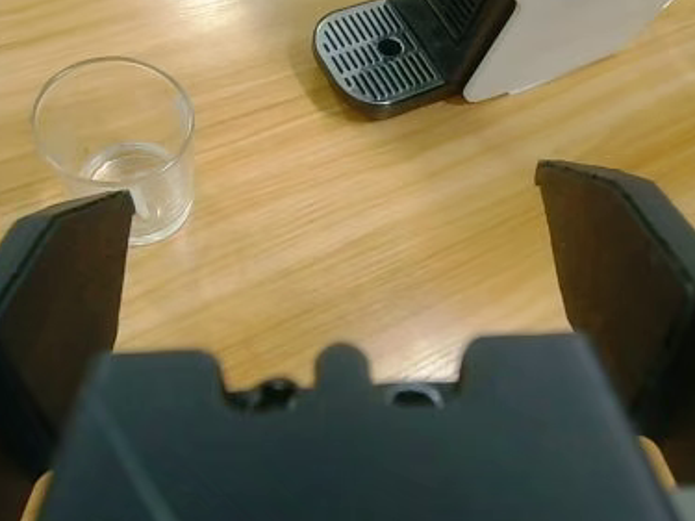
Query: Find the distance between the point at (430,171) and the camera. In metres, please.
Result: 0.381 m
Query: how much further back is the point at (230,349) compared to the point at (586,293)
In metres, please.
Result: 0.198 m
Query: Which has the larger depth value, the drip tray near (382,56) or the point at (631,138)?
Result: the point at (631,138)
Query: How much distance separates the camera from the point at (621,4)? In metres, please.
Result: 0.374 m
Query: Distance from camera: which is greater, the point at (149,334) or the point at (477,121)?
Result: the point at (477,121)
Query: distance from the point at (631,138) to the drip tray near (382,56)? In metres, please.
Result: 0.212 m
